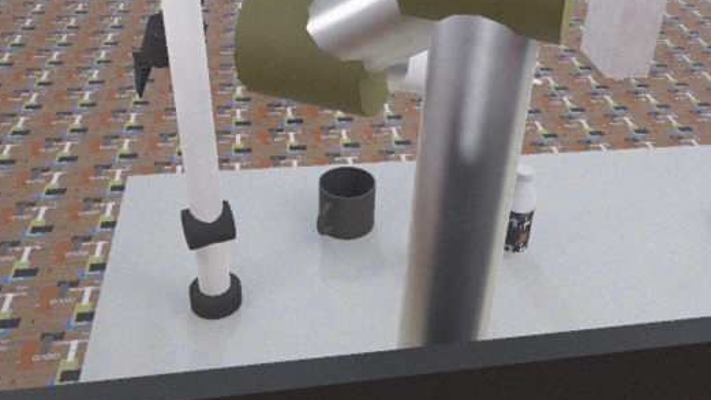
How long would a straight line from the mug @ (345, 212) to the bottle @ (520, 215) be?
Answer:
27.1 centimetres
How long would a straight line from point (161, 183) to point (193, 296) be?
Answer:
33.9 centimetres
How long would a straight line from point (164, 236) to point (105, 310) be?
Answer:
16.8 centimetres
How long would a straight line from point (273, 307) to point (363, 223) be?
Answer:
20.8 centimetres
